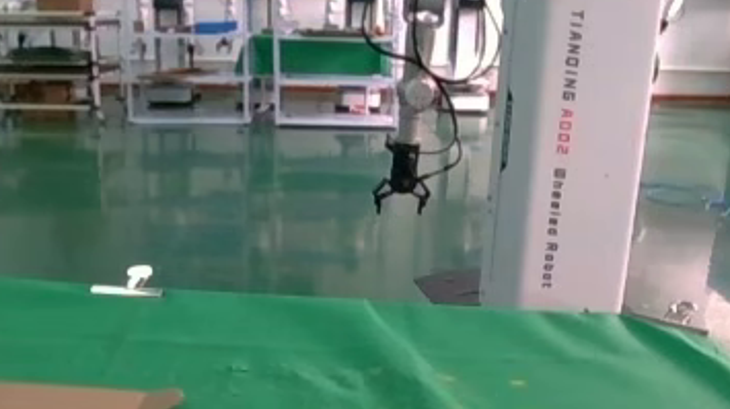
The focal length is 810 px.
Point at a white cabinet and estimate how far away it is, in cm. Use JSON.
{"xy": [576, 103], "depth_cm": 156.2}
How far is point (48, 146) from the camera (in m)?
5.096
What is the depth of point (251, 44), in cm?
536.4
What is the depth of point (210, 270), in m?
3.101
